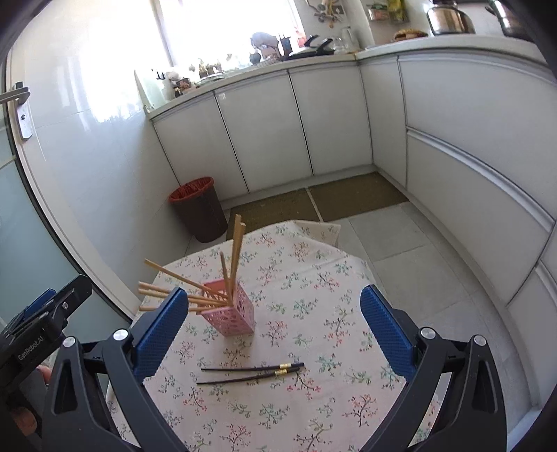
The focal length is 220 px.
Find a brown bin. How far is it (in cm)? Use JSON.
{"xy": [194, 201], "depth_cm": 99.5}
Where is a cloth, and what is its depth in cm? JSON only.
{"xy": [304, 286], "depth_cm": 44.8}
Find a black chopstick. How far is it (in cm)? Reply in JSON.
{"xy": [291, 364], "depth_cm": 31.1}
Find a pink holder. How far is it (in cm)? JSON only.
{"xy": [230, 321], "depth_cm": 35.8}
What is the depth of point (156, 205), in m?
0.94
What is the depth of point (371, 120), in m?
1.01
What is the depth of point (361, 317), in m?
0.35
